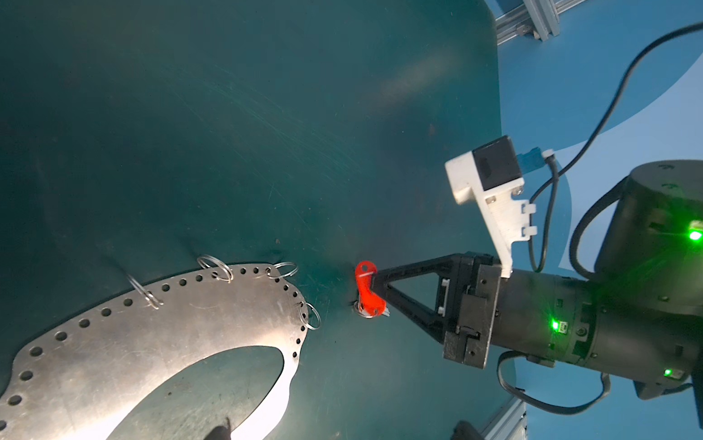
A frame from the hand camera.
From the look of it, the point at (678,297) is 14.9 centimetres from the camera.
From the look of it, the point at (188,328) is 17.0 centimetres from the camera.
From the look of it, the point at (225,336) is 18.5 centimetres from the camera.
From the look of it, the point at (375,199) is 31.8 centimetres from the camera.
From the look of it, the point at (309,215) is 25.0 centimetres from the camera.
From the look of it, the point at (235,146) is 21.1 centimetres from the camera.
